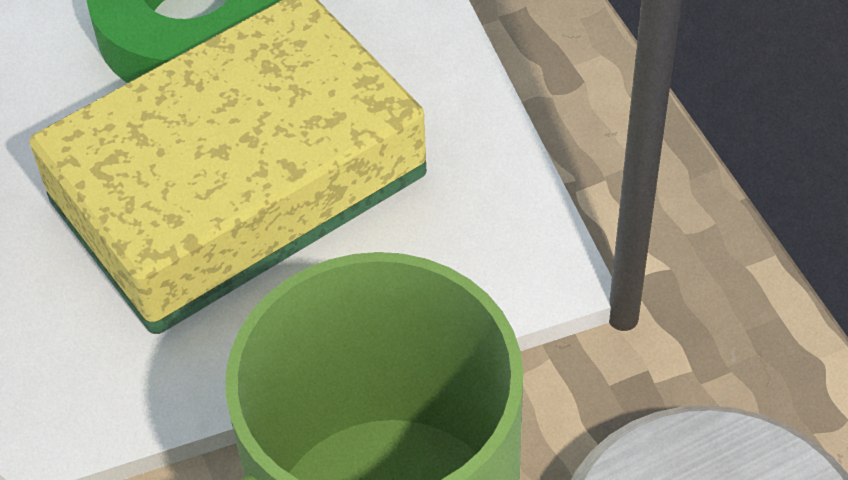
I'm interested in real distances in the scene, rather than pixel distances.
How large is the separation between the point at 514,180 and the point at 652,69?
0.128m

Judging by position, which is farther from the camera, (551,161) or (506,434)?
(551,161)

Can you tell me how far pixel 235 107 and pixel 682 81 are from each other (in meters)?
0.680

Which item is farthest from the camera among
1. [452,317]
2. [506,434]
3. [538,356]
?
[538,356]

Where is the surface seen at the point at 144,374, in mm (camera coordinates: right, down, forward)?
(-83, 40, 510)

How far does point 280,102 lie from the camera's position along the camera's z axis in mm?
528

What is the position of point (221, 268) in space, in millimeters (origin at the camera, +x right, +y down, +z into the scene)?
(-61, 9, 513)

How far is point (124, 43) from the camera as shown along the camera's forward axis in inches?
22.13

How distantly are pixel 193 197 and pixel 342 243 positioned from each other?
53 millimetres

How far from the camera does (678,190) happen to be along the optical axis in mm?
555

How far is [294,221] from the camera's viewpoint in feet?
1.708

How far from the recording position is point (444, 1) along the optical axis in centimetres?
59.5

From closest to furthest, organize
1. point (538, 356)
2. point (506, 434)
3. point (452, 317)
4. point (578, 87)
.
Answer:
1. point (506, 434)
2. point (452, 317)
3. point (538, 356)
4. point (578, 87)

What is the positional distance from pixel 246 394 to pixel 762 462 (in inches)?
5.48

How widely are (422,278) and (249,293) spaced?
0.101 meters

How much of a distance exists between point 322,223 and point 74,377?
0.293 ft

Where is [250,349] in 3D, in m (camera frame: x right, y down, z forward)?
(-0.044, 0.028, 0.429)

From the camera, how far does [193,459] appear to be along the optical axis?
1.648ft

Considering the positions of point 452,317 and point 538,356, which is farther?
point 538,356

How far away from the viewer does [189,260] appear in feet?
1.641

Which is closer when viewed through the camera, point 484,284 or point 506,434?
point 506,434

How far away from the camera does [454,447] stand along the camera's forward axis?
497 millimetres

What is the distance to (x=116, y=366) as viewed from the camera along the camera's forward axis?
0.512 m
